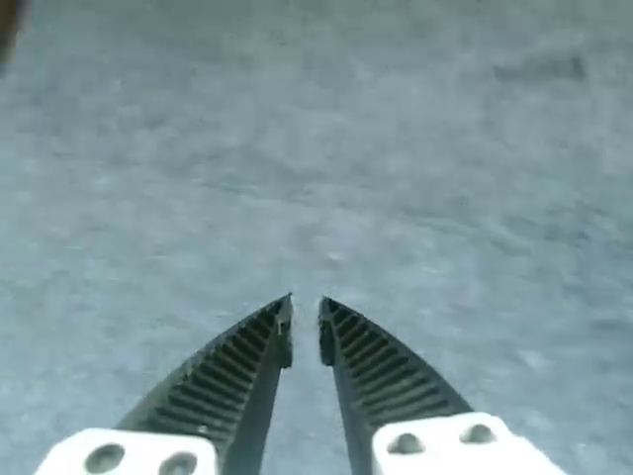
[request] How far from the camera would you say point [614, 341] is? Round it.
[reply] About 21 centimeters from the camera.
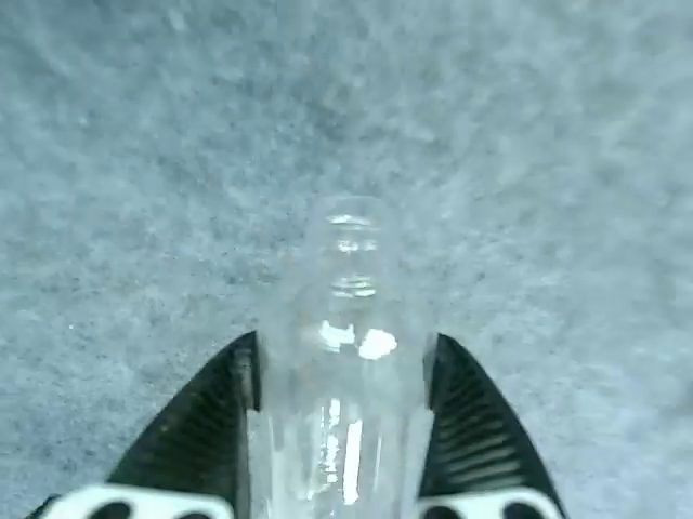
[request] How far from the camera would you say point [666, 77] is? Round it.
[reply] About 13 centimeters from the camera.
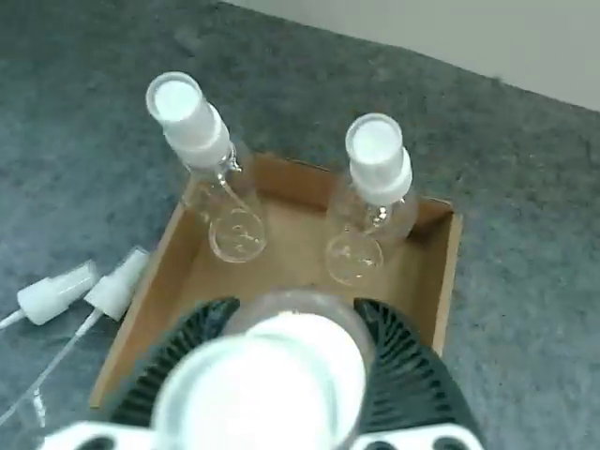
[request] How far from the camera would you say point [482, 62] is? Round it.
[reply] About 32 centimeters from the camera.
